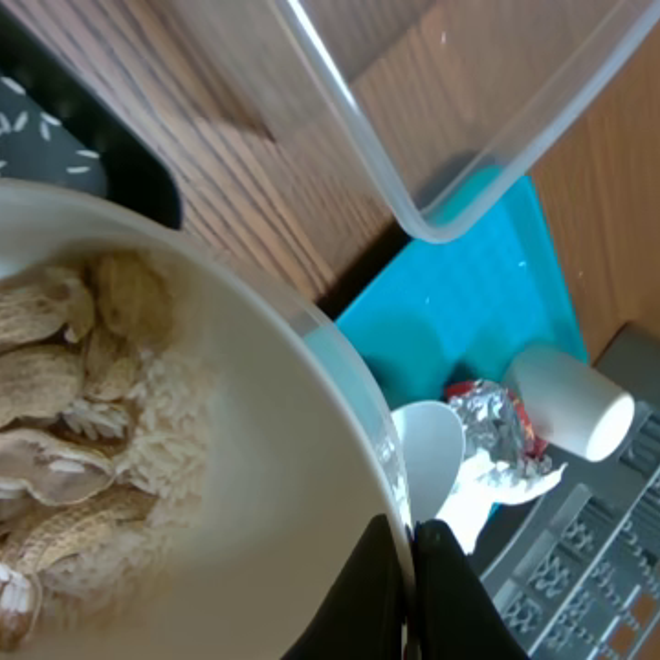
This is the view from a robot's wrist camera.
Would you mind estimating how wide the white cup at pixel x=580, y=409 is? -> Looks like 6.3 cm.
What's the end-to-end length of the white cup at pixel x=580, y=409? -> Best guess, 9.7 cm.
What distance separates the white cup at pixel x=580, y=409 from the teal tray at pixel x=466, y=301? -> That's roughly 11.9 cm.
camera to the teal tray at pixel x=466, y=301 distance pls -> Its depth is about 39.2 cm.
How far away does the white cup at pixel x=580, y=409 sit from the point where this was shot? -> Estimated at 42.7 cm.
